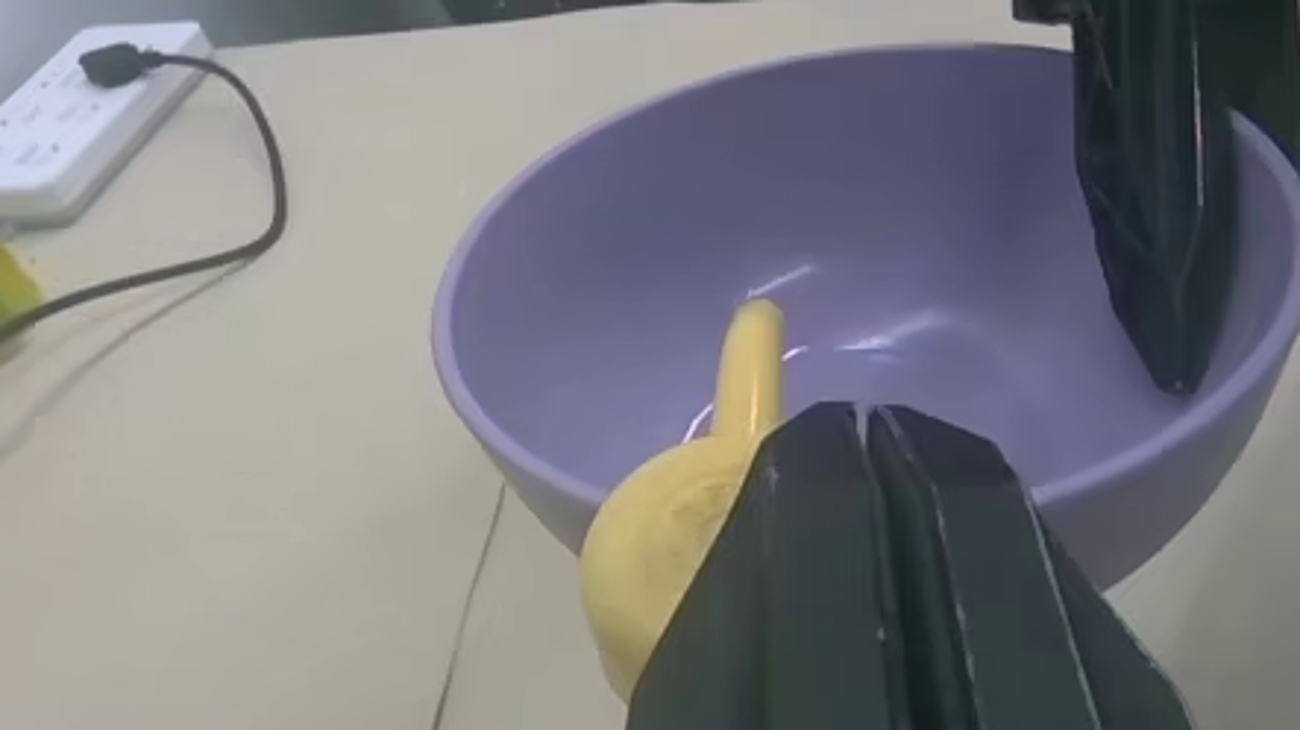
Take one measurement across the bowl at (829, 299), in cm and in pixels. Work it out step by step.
Actual size ~ 13.8 cm
Endpoints: (447, 272), (1299, 333)
Size in the image = sqrt((1299 - 447)**2 + (333 - 272)**2) = 854 px
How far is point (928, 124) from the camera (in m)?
0.237
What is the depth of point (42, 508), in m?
0.445
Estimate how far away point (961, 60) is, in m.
0.232
